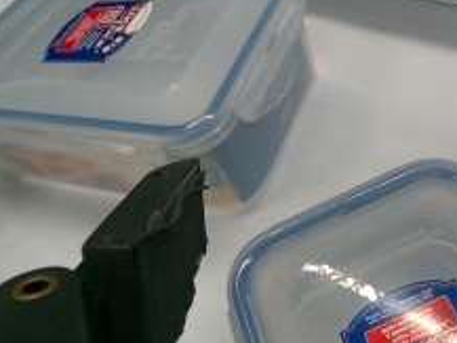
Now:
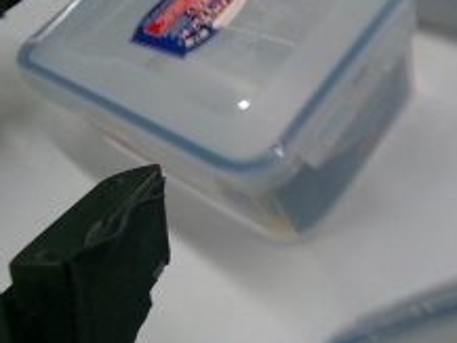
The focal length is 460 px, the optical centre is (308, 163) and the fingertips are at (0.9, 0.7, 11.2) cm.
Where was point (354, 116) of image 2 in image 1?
[273, 80]
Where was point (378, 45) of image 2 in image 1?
[280, 19]
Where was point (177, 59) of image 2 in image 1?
[98, 63]
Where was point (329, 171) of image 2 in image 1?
[261, 131]
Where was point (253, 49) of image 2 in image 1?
[169, 41]
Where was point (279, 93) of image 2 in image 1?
[202, 69]
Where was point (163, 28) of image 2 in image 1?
[75, 44]
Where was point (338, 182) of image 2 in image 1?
[269, 150]
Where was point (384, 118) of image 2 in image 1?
[296, 90]
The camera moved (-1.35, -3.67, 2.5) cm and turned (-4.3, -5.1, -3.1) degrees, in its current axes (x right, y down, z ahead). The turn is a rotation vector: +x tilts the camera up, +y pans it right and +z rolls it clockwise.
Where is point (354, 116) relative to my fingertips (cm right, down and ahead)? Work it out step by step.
In image 1: (273, 80)
Lens distortion: small
Without the rotation = (273, 80) rotated by (4.3, 5.1, 3.1) degrees = (319, 43)
Disparity in y = 43 − 116 = -73 px
Pixels from centre = 43 − 163 = -120 px
Depth = (focal length × move down − pixels from centre × move ahead) ÷ disparity = (460 × (-3.67) − (-120) × 2.5) ÷ (-73) = (-1688.2 − (-300)) ÷ (-73) = -1388.2 ÷ (-73) = 19.0 cm
Right of the camera = (x − centre x) × depth ÷ focal length = (354 − 308) × 19.0 ÷ 460 = 1.9 cm
Down from the camera = (y − centre y) × depth ÷ focal length = (116 − 163) × 19.0 ÷ 460 = -1.9 cm
Offset = (right, down, depth) − fingertips = (1.9, -1.9, 19.0) − (0.9, 0.7, 11.2) = (1.0, -2.6, 7.8) cm
Between the fingers? no
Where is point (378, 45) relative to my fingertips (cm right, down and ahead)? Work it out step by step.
In image 1: (280, 19)
Lens distortion: small
Without the rotation = (280, 19) rotated by (4.3, 5.1, 3.1) degrees = (330, -20)
Disparity in y = -20 − 45 = -65 px
Pixels from centre = -20 − 163 = -183 px
Depth = (focal length × move down − pixels from centre × move ahead) ÷ disparity = (460 × (-3.67) − (-183) × 2.5) ÷ (-65) = (-1688.2 − (-457.5)) ÷ (-65) = -1230.7 ÷ (-65) = 18.9 cm
Right of the camera = (x − centre x) × depth ÷ focal length = (378 − 308) × 18.9 ÷ 460 = 2.9 cm
Down from the camera = (y − centre y) × depth ÷ focal length = (45 − 163) × 18.9 ÷ 460 = -4.8 cm
Offset = (right, down, depth) − fingertips = (2.9, -4.8, 18.9) − (0.9, 0.7, 11.2) = (2.0, -5.5, 7.7) cm
Between the fingers? no
